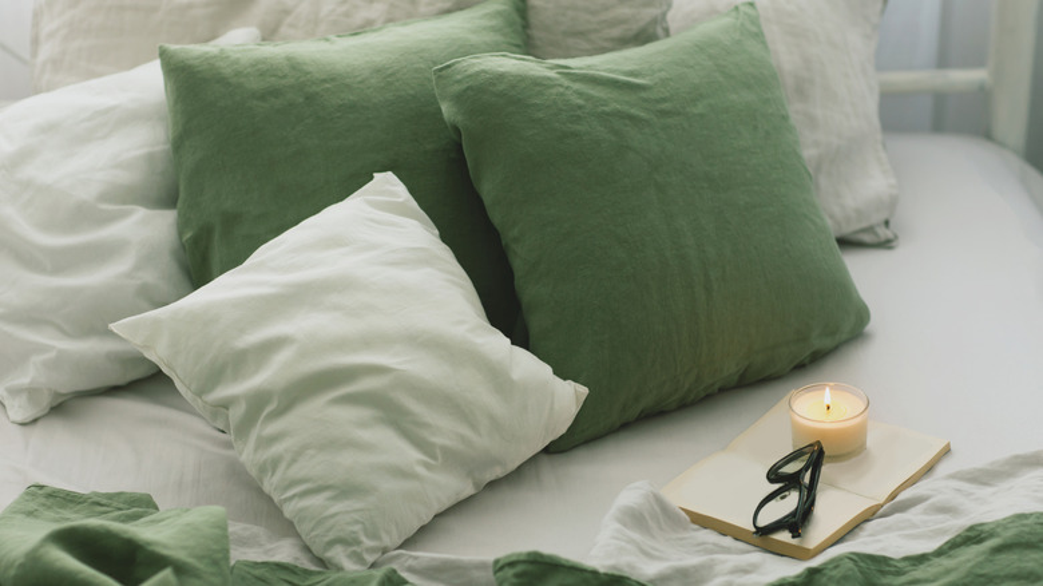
the white pillow at [357, 375]_width	0.36 m.
true length of the open book at [839, 482]	0.27 m.
width of the lit candle at [829, 418]	0.07 m.
estimated 3D distance, the black eyeglasses at [790, 491] to the open book at [839, 482]	0.06 m.
